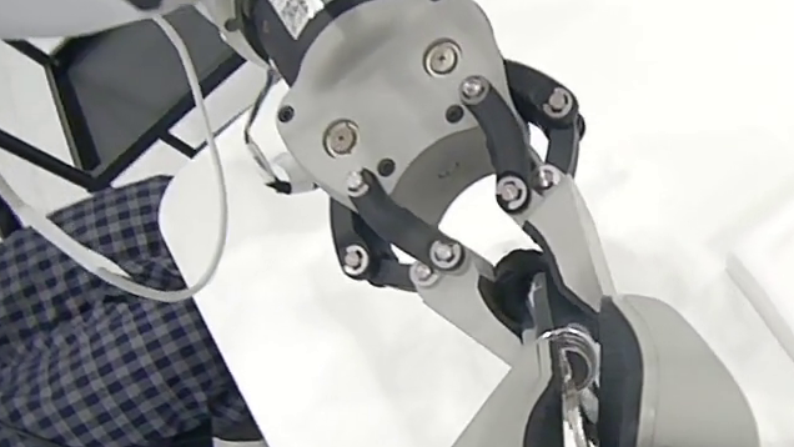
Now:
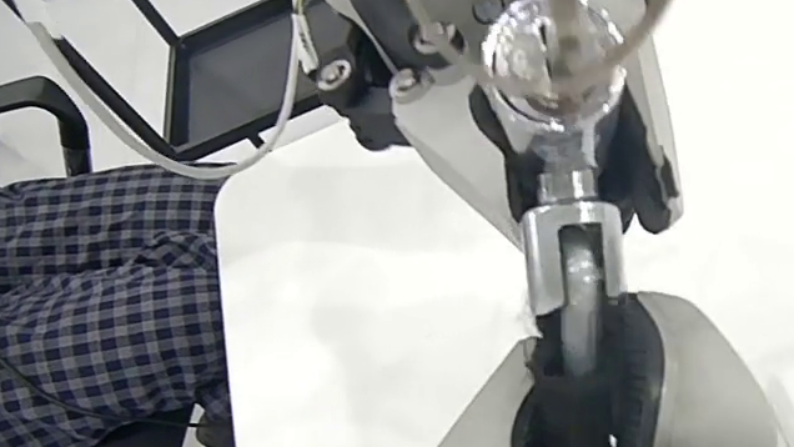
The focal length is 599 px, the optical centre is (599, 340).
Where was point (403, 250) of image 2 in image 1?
hidden
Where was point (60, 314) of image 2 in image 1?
[58, 373]
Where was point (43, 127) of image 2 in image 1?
out of view
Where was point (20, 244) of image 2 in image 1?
out of view
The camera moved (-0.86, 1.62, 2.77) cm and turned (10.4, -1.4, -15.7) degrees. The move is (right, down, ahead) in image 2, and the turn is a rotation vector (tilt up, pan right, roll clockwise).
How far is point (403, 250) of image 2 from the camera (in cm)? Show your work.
In image 1: hidden, so can't triangulate
Depth ≈ 48.2 cm
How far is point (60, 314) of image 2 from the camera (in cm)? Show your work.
In image 1: (58, 373)
Lens distortion: too large to triangulate
Depth ≈ 55.9 cm
